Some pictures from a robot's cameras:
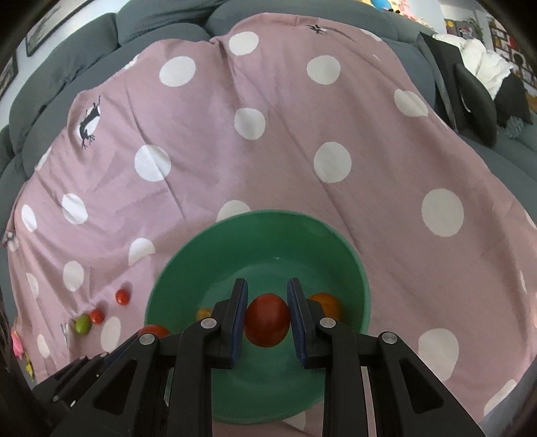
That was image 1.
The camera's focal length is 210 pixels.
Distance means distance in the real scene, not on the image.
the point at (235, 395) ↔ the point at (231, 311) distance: 14.4 centimeters
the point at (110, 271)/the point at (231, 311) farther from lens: The point at (110, 271)
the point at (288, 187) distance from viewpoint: 35.4 centimeters
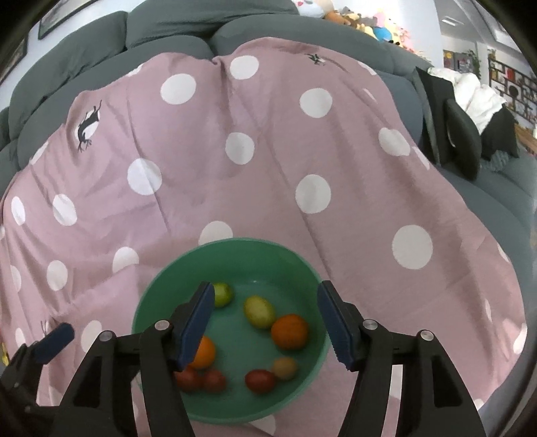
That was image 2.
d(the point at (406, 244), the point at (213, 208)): 35.1 centimeters
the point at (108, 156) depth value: 27.3 centimeters
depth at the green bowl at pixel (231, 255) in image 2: 25.7 centimeters
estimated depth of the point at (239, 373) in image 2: 19.3 centimeters
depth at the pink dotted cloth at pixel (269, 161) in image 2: 38.9 centimeters
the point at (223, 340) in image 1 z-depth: 7.2 centimeters
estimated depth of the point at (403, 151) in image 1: 24.9 centimeters
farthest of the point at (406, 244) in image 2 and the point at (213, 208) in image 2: The point at (213, 208) in image 2
